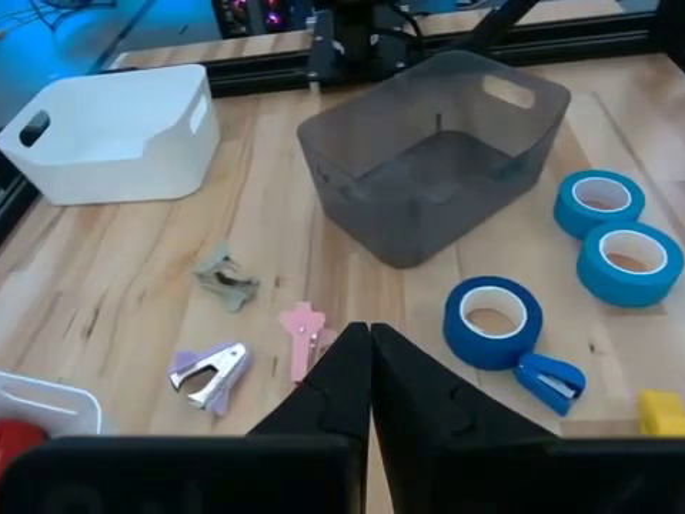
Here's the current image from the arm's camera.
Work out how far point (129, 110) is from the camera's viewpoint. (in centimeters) 52.4
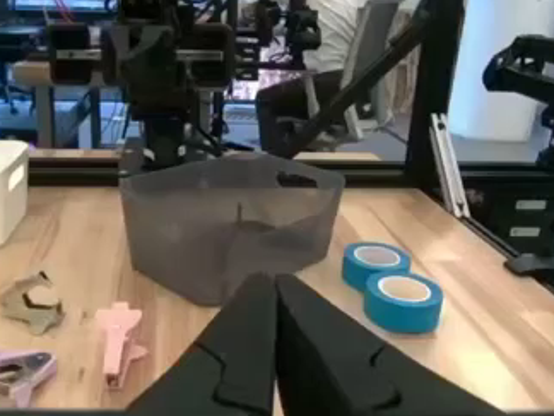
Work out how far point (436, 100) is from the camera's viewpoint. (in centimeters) 78.0
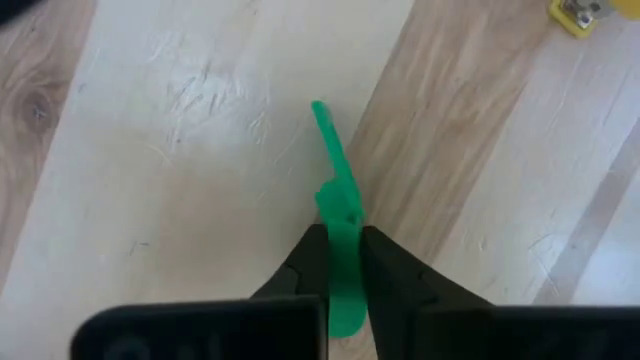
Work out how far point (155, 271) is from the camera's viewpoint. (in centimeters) 10.9
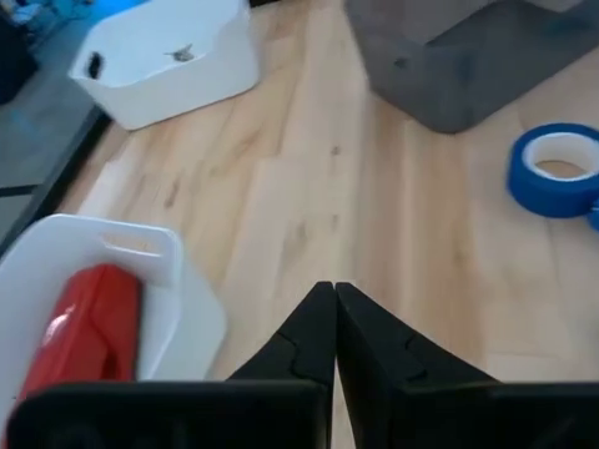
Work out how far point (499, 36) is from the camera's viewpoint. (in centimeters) 26.8
